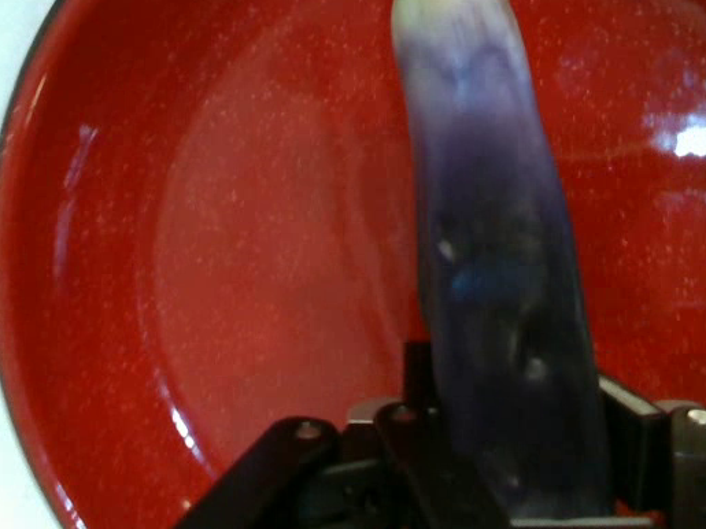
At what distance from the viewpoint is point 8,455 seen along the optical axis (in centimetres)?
27.5

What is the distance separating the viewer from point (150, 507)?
0.242 m

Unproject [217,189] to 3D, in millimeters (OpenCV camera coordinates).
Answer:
(-40, -22, 243)

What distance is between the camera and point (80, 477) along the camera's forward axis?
23.5 cm

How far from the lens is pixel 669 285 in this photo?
0.227 m

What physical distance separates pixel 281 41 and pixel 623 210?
105mm

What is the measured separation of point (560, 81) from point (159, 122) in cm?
11.3

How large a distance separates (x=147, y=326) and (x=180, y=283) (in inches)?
0.66

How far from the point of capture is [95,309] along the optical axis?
24.5 cm

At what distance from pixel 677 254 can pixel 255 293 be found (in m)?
0.118

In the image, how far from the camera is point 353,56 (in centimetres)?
23.0

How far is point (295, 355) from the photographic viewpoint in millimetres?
245

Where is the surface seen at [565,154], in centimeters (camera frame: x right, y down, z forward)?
(5.8, -3.0, 22.6)

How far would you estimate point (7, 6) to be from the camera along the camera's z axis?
0.818 ft
